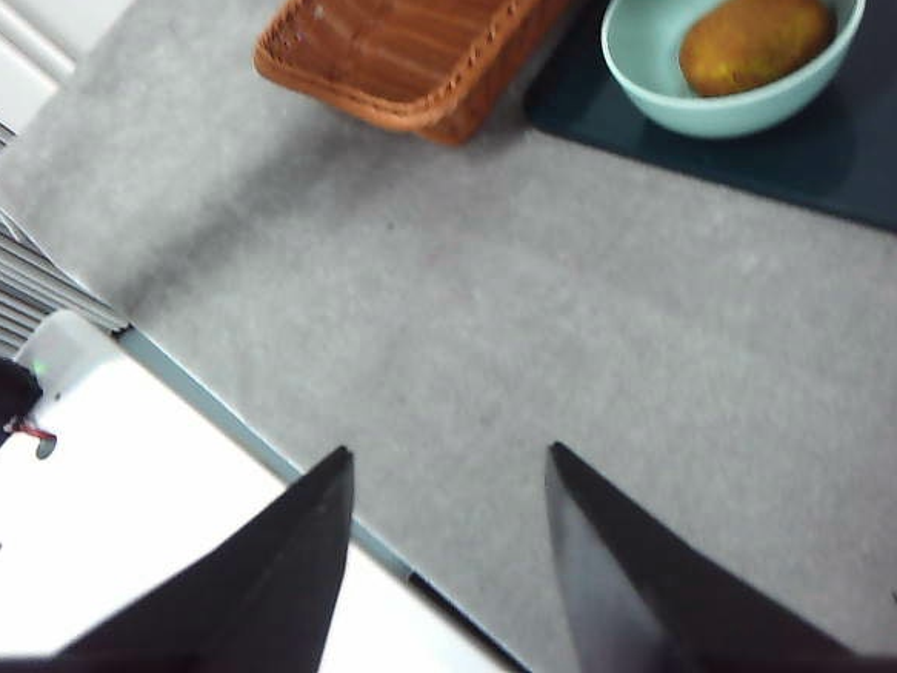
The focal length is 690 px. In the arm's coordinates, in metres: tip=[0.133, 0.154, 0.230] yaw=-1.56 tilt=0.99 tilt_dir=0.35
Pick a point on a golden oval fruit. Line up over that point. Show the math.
Golden oval fruit: pixel (757, 34)
Spot straight below the gripper: (676, 615)
Error right in the image ≈ 0.087 m
Error up in the image ≈ 0.249 m
Image right, in the arm's axes = (cos(yaw), sin(yaw)) = (cos(-1.56), sin(-1.56)) = (0.011, -1.000)
Image up, in the arm's axes = (-sin(yaw), cos(yaw)) = (1.000, 0.011)
Move = error right × image right + error up × image up = 0.087 × (0.011, -1.000) + 0.249 × (1.000, 0.011) = (0.250, -0.084) m
Goal = tip + move = (0.133, 0.154) + (0.250, -0.084) = (0.383, 0.070) m
Length of the move = √(0.250² + (-0.084)²) = 0.264 m
Lined up already (within 0.02 m)? 0.264 ≥ 0.02, so no
